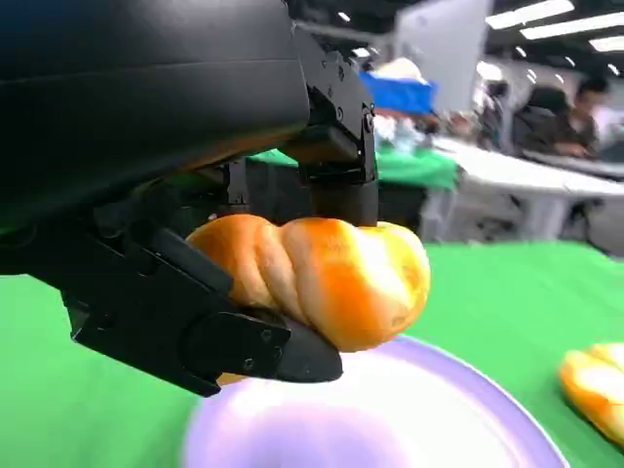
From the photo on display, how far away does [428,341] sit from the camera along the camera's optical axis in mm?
346

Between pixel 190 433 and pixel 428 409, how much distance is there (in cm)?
15.0

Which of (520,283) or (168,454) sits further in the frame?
(520,283)

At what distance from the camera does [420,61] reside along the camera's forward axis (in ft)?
4.548

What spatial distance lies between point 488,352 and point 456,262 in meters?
0.223

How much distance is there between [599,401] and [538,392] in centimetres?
4.3

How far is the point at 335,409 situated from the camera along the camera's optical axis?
248 mm

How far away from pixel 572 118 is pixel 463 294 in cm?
307.1

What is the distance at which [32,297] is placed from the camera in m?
0.339

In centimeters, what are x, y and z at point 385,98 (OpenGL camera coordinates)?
(16.9, 33.9, -94.8)

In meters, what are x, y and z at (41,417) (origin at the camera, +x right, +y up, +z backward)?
(-0.161, -0.107, -0.222)

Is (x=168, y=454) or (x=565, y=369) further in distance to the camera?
(x=565, y=369)

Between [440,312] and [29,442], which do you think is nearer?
[29,442]

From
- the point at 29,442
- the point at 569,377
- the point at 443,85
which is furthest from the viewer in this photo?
the point at 443,85

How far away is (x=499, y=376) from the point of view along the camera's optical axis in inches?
12.12

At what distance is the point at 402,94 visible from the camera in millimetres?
945

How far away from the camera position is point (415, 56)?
1.413 m

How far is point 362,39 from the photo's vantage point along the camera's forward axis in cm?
417.9

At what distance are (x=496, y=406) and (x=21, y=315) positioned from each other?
1.207 feet

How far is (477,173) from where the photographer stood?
1022 millimetres

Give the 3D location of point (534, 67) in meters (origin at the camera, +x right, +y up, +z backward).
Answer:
(2.312, 1.792, -4.038)

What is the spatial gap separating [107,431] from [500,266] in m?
0.511

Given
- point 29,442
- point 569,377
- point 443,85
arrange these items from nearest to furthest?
point 29,442 → point 569,377 → point 443,85
